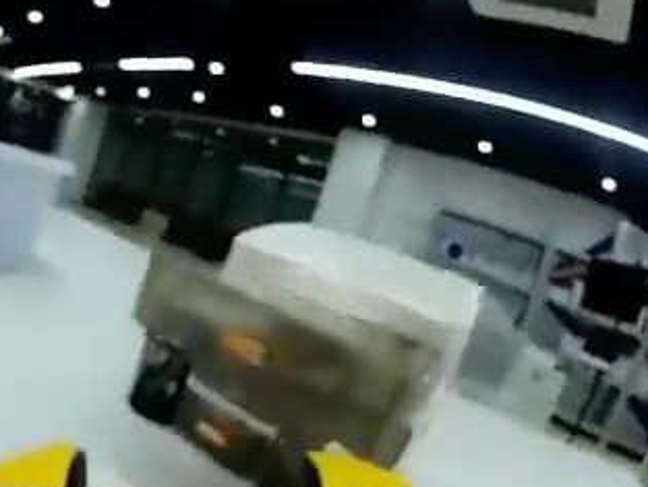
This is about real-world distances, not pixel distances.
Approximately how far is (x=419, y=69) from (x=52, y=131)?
5528 mm

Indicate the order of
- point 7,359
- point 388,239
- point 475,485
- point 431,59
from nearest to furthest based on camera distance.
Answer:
point 7,359
point 475,485
point 431,59
point 388,239

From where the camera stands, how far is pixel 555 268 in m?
4.539

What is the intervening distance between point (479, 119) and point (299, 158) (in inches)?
94.80

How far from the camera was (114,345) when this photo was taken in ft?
1.968

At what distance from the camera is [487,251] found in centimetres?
497.8

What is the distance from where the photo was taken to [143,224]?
19.612 feet

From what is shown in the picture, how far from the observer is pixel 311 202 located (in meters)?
5.686

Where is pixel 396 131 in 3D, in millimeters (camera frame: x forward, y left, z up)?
(5435, -967, 1394)

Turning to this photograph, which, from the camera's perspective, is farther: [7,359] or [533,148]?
[533,148]

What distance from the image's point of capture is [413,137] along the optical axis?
533.6cm

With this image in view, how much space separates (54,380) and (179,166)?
232.68 inches

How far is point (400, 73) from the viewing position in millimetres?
3828

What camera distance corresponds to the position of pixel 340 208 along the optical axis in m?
5.689

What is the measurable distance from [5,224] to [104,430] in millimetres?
514

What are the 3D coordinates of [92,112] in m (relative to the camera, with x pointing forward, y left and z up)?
(5.933, 3.508, 2.099)

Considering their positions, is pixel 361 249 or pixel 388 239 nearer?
pixel 361 249

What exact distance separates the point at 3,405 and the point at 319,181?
5.475 meters

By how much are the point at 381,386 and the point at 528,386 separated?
242.7 centimetres

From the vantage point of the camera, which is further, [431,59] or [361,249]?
[431,59]

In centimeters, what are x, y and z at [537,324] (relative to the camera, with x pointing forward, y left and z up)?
(446.8, -244.8, -85.1)

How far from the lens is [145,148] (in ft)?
19.727

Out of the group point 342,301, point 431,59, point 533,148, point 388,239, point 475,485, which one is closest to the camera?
point 342,301
